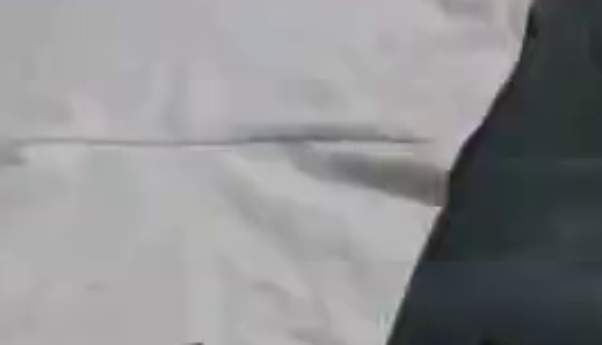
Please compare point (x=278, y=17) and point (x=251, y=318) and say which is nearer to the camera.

point (x=251, y=318)

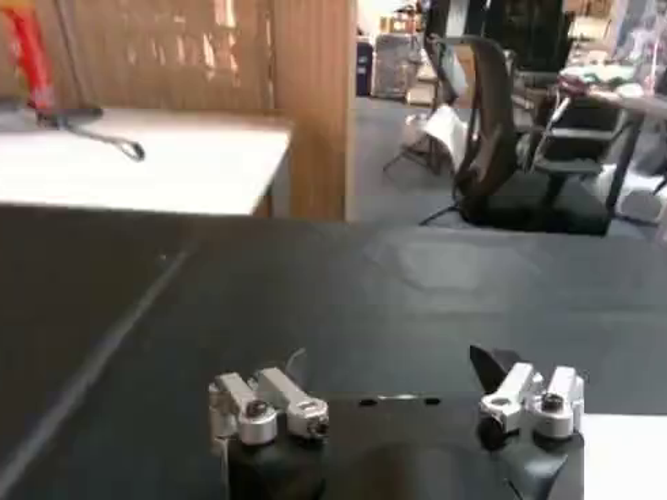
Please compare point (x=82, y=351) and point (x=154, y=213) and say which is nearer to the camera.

point (x=82, y=351)

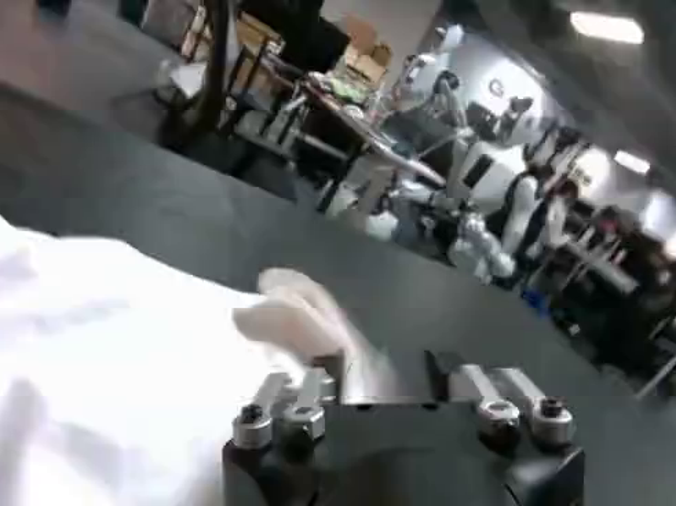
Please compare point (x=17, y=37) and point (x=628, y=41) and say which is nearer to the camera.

point (x=17, y=37)

